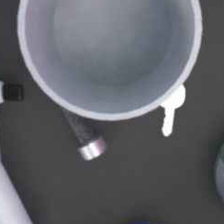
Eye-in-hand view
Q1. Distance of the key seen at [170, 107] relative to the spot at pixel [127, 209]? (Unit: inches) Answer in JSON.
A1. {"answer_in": 3.3}

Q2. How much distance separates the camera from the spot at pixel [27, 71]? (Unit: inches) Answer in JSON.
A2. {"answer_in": 10.2}

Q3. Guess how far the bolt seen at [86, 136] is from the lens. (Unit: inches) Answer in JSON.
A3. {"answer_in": 9.9}

